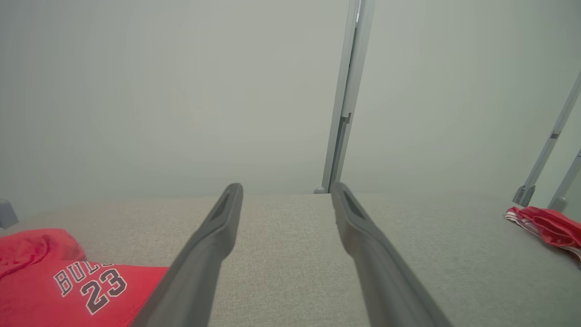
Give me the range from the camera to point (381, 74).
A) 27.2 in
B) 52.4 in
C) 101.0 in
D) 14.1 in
A
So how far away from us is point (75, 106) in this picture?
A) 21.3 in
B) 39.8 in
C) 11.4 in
A
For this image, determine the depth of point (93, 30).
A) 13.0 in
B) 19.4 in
B
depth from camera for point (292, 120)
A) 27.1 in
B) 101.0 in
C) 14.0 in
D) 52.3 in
A
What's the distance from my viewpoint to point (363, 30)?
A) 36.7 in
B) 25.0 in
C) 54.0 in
B
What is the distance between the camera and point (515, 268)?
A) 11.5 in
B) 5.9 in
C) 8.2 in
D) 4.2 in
A
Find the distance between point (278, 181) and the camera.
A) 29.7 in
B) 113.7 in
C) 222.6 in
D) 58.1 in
A
